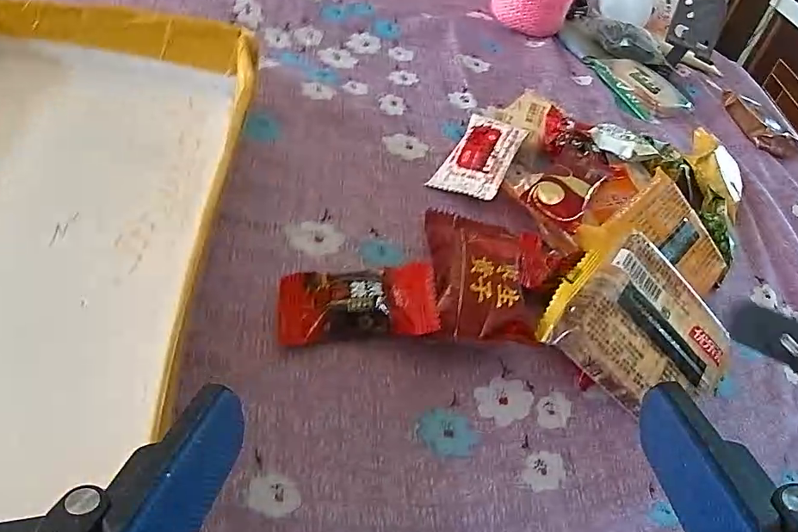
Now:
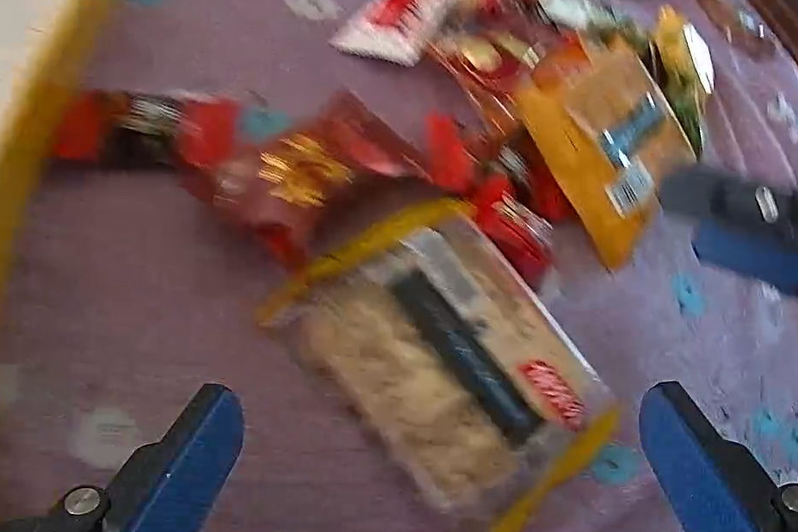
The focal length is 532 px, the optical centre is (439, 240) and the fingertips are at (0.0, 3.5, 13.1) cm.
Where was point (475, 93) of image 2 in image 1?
[545, 224]
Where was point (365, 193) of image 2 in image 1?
[472, 311]
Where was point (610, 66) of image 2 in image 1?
[652, 194]
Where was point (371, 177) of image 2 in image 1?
[475, 298]
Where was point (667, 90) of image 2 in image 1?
[700, 208]
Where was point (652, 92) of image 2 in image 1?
[687, 213]
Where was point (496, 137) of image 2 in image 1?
[563, 260]
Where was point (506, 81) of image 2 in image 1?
[569, 212]
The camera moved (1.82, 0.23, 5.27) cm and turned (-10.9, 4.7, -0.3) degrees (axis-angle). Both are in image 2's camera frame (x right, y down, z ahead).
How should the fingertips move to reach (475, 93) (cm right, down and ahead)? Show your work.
Same point in image 1: (545, 224)
Lens distortion: too large to triangulate
Depth ≈ 22.1 cm
Right of the camera ≈ 1.5 cm
Down from the camera ≈ -6.3 cm
From the fingertips = (right, down, depth) − fingertips = (1.5, -6.3, 22.1) − (0.0, 3.5, 13.1) = (1.5, -9.8, 9.0) cm
Between the fingers? no
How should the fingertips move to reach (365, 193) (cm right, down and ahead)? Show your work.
Same point in image 1: (472, 311)
Lens distortion: small
Without the rotation = (472, 311) rotated by (10.9, -4.7, 0.3) degrees = (428, 209)
Parallax in x = 428 − 365 = 63 px
Pixels from centre = 428 − 439 = -11 px
Depth = (focal length × move right − pixels from centre × move ahead) ÷ parallax = (532 × 1.82 − (-11) × 5.27) ÷ 63 = (968.24 − (-57.97)) ÷ 63 = 1026.21 ÷ 63 = 16.3 cm
Right of the camera = (x − centre x) × depth ÷ focal length = (365 − 439) × 16.3 ÷ 532 = -2.3 cm
Down from the camera = (y − centre y) × depth ÷ focal length = (193 − 240) × 16.3 ÷ 532 = -1.4 cm
From the fingertips = (right, down, depth) − fingertips = (-2.3, -1.4, 16.3) − (0.0, 3.5, 13.1) = (-2.3, -4.9, 3.2) cm
Between the fingers? no
